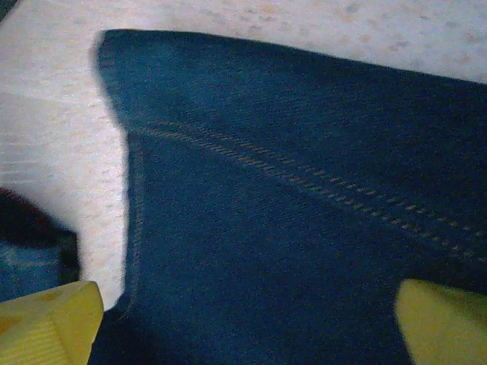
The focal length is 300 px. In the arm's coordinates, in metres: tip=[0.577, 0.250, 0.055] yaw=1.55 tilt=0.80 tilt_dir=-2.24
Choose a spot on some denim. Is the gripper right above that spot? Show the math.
Denim: at (289, 228)
Where the gripper would land: (296, 273)
Gap right in the image ~ -0.002 m
Gap up in the image ~ 0.017 m
Image right, in the arm's axes = (cos(yaw), sin(yaw)) = (cos(1.55), sin(1.55)) = (0.021, 1.000)
Image up, in the arm's axes = (-sin(yaw), cos(yaw)) = (-1.000, 0.021)
Move = gap right * image right + gap up * image up = -0.002 * (0.021, 1.000) + 0.017 * (-1.000, 0.021) = (-0.017, -0.002) m
Target = tip + move = (0.577, 0.250) + (-0.017, -0.002) = (0.560, 0.248) m
Length of the move = sqrt((-0.017)**2 + (-0.002)**2) = 0.017 m
Lined up (within 0.02 m)? 0.017 < 0.02, so yes
